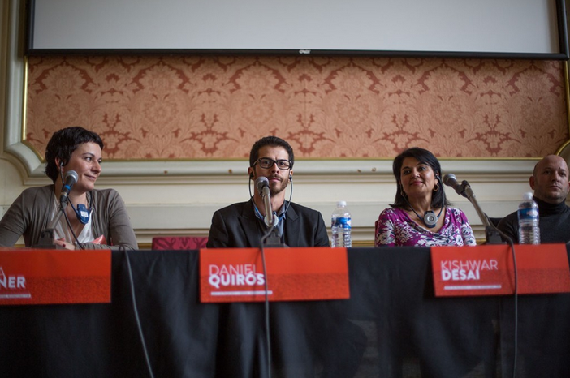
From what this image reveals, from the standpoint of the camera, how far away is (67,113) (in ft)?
9.82

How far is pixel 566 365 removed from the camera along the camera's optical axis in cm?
144

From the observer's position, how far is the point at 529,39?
3.16 meters

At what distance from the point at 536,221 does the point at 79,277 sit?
183 cm

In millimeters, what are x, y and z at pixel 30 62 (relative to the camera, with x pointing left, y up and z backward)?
(1485, 741, -3023)

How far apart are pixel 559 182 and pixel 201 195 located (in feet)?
6.11

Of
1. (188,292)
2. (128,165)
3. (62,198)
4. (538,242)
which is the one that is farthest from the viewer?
(128,165)

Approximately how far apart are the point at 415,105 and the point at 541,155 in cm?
81

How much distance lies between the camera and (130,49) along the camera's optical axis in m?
3.00

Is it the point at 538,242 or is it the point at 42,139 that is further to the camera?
the point at 42,139

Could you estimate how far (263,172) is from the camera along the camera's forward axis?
2.17 meters

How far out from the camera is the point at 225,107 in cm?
305

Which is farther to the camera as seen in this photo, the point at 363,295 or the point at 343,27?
the point at 343,27

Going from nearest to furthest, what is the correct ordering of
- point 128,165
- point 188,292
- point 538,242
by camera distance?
1. point 188,292
2. point 538,242
3. point 128,165

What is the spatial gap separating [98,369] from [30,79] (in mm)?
2243

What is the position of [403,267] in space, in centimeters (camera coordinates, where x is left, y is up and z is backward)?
(-33, -22, -144)

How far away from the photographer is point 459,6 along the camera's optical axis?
3.15 m

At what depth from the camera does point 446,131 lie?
310cm

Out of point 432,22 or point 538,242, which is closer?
point 538,242

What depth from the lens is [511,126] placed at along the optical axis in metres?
3.13

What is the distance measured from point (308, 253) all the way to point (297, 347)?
25cm

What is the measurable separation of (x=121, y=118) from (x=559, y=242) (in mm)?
2408

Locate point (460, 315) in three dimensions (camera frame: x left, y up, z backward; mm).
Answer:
(-487, -352, -1436)
